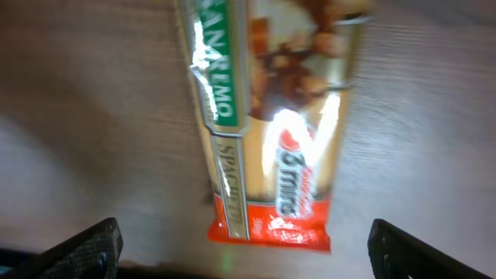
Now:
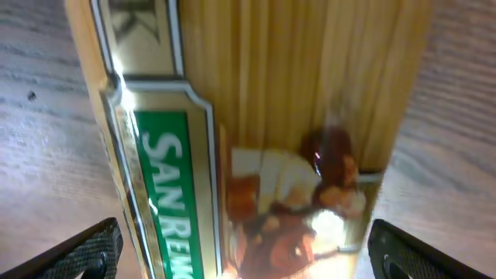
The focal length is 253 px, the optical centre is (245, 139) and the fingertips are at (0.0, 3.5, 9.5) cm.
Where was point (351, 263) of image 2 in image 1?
[344, 100]
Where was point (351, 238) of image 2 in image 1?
[339, 76]
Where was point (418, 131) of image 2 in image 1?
out of view
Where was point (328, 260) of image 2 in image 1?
[323, 97]
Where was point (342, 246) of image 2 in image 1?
[334, 83]
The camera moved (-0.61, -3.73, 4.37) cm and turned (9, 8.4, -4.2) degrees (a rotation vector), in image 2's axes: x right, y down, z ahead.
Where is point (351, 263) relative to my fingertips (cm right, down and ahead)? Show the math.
Same point in image 1: (344, 100)
Lens distortion: small
With the camera's turn undone = (344, 100) rotated by (-9, -8.4, 4.2) degrees = (304, 147)
Shift in y = 147 - 263 = -116 px
Pixels from centre = 147 - 139 = 8 px
Depth = (focal length · move down - pixels from centre · move ahead) / shift = (253 · (-3.73) - 8 · 4.37) / (-116) = (-943.69 - 34.96) / (-116) = -978.65 / (-116) = 8.4 cm
Right of the camera = (x - centre x) · depth / focal length = (351 - 245) · 8.4 / 253 = 3.5 cm
Down from the camera = (y - centre y) · depth / focal length = (263 - 139) · 8.4 / 253 = 4.1 cm
From the fingertips = (right, down, depth) - fingertips = (3.5, 4.1, 8.4) - (0.0, 3.5, 9.5) = (3.5, 0.6, -1.1) cm
Would the fingertips close on that exact spot? maybe
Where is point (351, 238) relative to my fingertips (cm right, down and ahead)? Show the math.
Same point in image 1: (339, 76)
Lens distortion: small
With the camera's turn undone = (339, 76) rotated by (-9, -8.4, 4.2) degrees = (300, 124)
Shift in y = 124 - 238 = -114 px
Pixels from centre = 124 - 139 = -15 px
Depth = (focal length · move down - pixels from centre · move ahead) / shift = (253 · (-3.73) - (-15) · 4.37) / (-114) = (-943.69 - (-65.55)) / (-114) = -878.14 / (-114) = 7.7 cm
Right of the camera = (x - centre x) · depth / focal length = (351 - 245) · 7.7 / 253 = 3.2 cm
Down from the camera = (y - centre y) · depth / focal length = (238 - 139) · 7.7 / 253 = 3.0 cm
From the fingertips = (right, down, depth) - fingertips = (3.2, 3.0, 7.7) - (0.0, 3.5, 9.5) = (3.2, -0.5, -1.8) cm
Would the fingertips close on that exact spot? maybe
